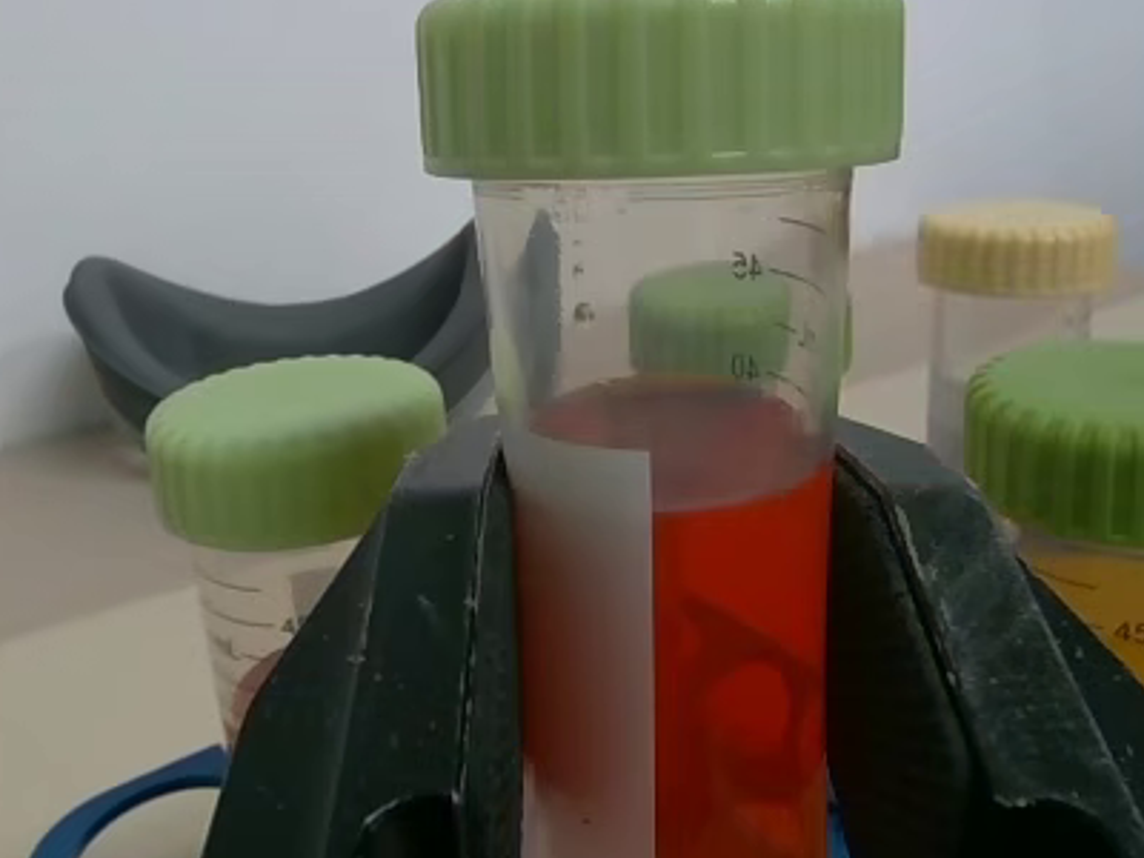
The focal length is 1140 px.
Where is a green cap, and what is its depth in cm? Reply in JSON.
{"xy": [656, 72], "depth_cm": 6.4}
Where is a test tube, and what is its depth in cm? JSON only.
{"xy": [662, 130], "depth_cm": 6.5}
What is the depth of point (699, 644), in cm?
7.5
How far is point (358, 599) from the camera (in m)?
0.07
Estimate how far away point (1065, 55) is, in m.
0.82
